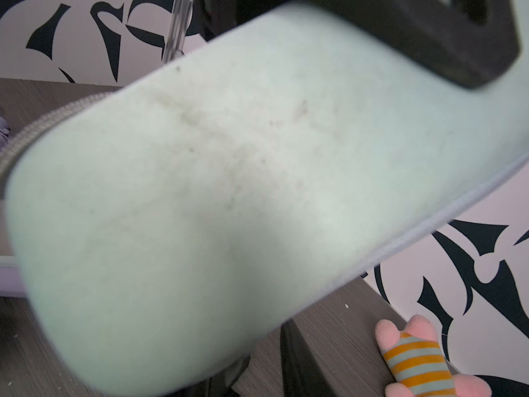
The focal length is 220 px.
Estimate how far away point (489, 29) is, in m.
0.07
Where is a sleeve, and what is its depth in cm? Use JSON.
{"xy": [223, 189], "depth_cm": 5.7}
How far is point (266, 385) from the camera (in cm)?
26.9
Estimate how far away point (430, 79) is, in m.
0.07
